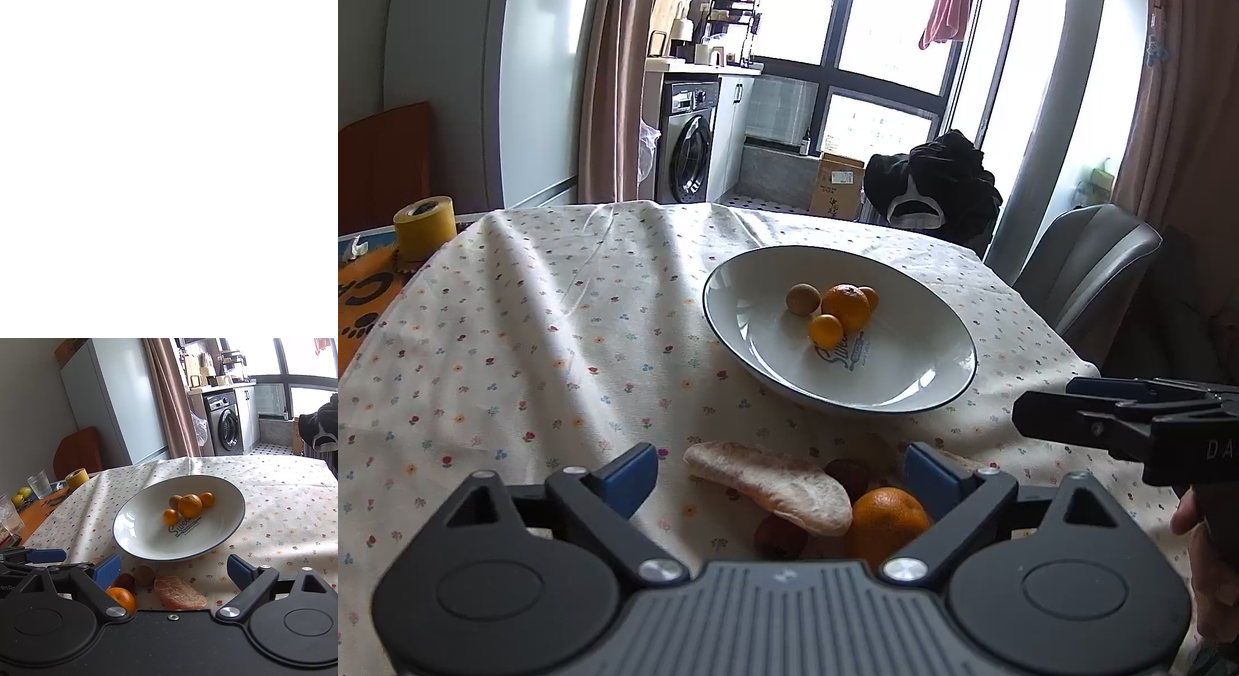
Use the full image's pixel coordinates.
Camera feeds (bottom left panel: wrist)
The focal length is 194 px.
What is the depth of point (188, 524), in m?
0.31
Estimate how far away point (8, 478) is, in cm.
94.6
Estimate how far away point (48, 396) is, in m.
1.01
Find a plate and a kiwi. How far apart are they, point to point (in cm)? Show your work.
Plate: at (141, 525), depth ~ 33.0 cm
Kiwi: at (144, 574), depth ~ 23.3 cm
Gap across the image ~ 5.8 cm
Depth gap = 33.0 - 23.3 = 9.7 cm
Distance = sqrt(gap across the image**2 + depth gap**2) = sqrt(5.8**2 + 9.7**2) = 11.3 cm
